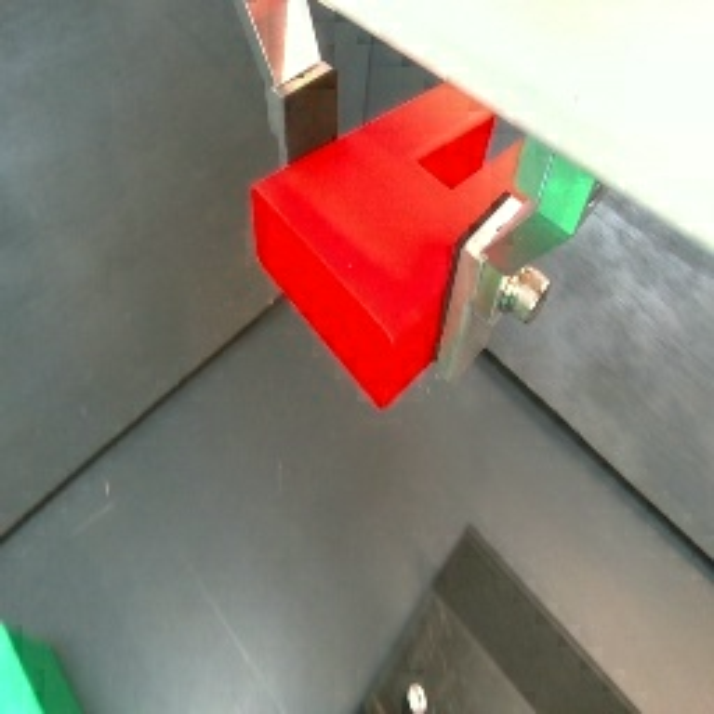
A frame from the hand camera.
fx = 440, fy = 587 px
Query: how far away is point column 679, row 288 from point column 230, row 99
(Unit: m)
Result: 0.345 meters
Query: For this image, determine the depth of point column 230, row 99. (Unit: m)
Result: 0.333 meters
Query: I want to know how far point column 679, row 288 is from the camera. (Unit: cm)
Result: 30.7 centimeters
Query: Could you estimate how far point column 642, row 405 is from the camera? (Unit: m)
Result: 0.316 meters
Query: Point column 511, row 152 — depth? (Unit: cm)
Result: 16.6 centimeters
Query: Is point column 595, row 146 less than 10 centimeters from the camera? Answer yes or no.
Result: yes
